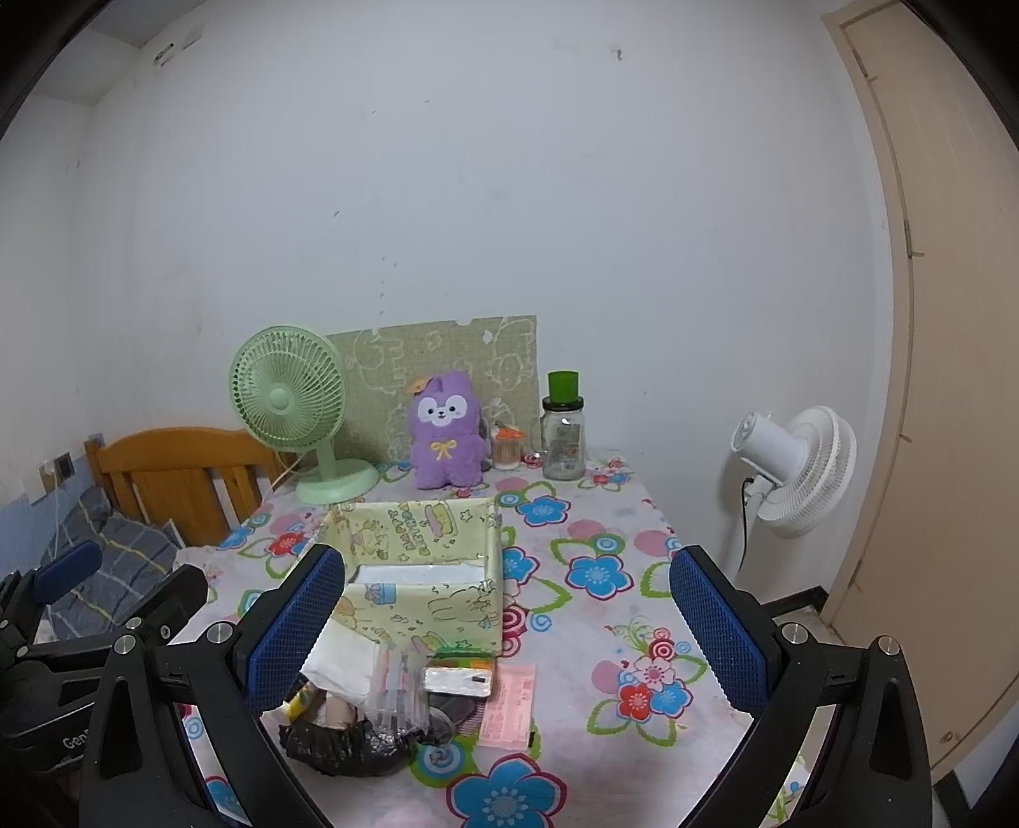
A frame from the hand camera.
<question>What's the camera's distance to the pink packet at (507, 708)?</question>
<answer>10.6 in</answer>
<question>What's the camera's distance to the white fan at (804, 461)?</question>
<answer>24.2 in</answer>
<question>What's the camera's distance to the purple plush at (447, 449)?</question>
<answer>26.6 in</answer>
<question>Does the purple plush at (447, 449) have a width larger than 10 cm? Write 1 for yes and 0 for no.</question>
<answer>1</answer>
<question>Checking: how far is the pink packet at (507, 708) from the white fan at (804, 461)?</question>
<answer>27.9 in</answer>
